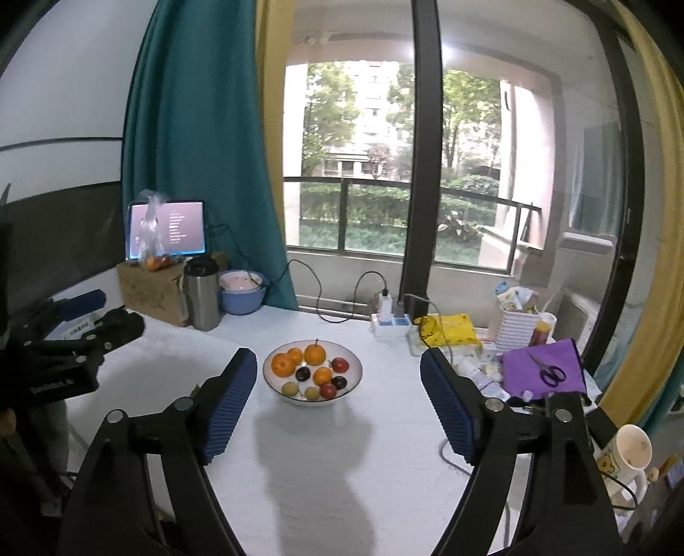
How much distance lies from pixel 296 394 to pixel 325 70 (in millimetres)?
912

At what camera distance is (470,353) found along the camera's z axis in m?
0.516

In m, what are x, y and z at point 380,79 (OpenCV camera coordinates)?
(0.126, -0.634, 0.651)

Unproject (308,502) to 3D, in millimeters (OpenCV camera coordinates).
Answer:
(-39, 273, 236)

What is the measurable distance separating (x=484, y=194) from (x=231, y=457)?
98.7 centimetres

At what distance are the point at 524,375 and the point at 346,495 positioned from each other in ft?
1.284

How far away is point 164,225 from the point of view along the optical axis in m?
0.618

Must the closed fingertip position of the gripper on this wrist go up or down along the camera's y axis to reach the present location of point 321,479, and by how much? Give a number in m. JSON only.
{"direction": "down", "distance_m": 0.224}

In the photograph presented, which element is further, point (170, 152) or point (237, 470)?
point (170, 152)

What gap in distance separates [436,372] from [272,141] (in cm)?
66.1

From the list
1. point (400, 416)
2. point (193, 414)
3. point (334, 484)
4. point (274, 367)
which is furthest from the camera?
point (274, 367)

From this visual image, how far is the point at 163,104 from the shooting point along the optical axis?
20.29 inches

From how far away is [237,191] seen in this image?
63.7 cm

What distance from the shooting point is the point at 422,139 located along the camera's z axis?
628 millimetres

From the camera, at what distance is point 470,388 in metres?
0.083

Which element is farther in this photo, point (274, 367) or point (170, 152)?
point (170, 152)

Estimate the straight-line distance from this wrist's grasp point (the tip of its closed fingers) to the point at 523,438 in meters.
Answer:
0.093

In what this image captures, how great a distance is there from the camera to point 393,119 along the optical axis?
0.712 meters

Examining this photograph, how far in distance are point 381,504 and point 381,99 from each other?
0.960 meters

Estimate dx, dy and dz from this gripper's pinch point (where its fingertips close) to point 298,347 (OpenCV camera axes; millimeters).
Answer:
(-86, 101, 390)

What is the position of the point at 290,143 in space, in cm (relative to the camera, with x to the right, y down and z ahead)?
(-17.1, -46.5, 80.5)

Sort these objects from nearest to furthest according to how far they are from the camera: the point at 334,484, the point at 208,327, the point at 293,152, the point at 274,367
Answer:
the point at 334,484, the point at 274,367, the point at 208,327, the point at 293,152

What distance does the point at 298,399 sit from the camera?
378mm

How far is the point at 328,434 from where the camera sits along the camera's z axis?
0.348 meters

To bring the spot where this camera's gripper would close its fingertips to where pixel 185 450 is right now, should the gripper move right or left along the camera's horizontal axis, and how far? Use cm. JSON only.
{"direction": "left", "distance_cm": 4.5}

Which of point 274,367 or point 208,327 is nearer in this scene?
point 274,367

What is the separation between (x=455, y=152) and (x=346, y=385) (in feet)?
2.507
